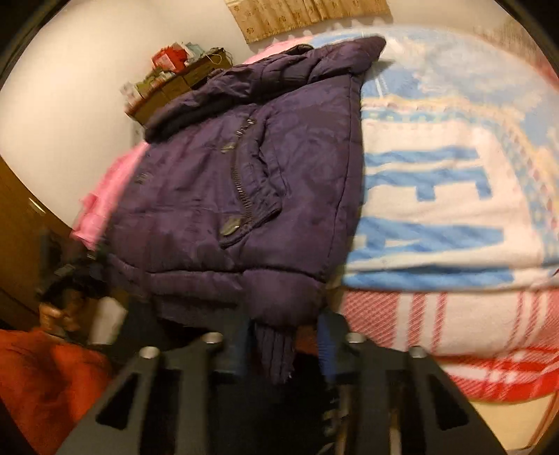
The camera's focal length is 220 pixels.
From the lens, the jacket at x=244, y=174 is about 0.155 m away.
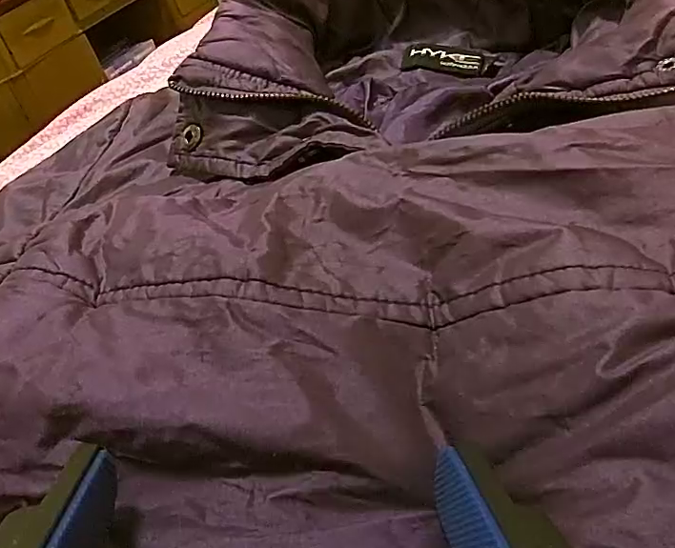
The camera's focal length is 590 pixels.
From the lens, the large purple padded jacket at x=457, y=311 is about 0.118 m away.
